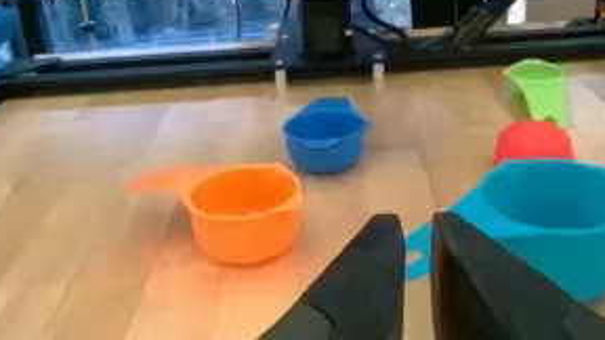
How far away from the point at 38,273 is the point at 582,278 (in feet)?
1.098

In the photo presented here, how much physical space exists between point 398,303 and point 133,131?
0.610 metres

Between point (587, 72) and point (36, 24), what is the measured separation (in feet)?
6.147

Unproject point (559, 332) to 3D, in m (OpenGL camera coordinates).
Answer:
(0.025, -0.016, -0.066)

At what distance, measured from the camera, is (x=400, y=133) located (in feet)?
1.986

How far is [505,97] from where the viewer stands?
0.665 meters

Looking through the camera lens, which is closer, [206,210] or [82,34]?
[206,210]

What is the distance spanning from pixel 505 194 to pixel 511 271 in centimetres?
35.2

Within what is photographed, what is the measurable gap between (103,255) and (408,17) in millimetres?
838

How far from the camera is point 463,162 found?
0.545 metres

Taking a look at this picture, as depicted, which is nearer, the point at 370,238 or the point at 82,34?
the point at 370,238

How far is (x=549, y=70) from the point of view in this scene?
66.6 centimetres

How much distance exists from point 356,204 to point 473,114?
0.642 feet

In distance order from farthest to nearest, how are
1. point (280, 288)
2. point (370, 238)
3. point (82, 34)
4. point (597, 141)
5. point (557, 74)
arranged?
point (82, 34)
point (557, 74)
point (597, 141)
point (280, 288)
point (370, 238)

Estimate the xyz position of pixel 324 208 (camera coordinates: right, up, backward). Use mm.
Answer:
(17, -28, -498)

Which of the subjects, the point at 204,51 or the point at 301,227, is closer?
the point at 301,227

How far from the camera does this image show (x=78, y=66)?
81.2 cm

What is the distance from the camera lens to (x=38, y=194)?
55.5 centimetres

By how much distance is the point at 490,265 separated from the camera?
8.4cm

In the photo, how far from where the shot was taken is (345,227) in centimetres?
47.4

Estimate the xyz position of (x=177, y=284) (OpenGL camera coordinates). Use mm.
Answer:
(-76, -70, -433)

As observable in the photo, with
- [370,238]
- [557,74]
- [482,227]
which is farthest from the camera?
[557,74]

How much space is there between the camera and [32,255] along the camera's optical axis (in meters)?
0.475
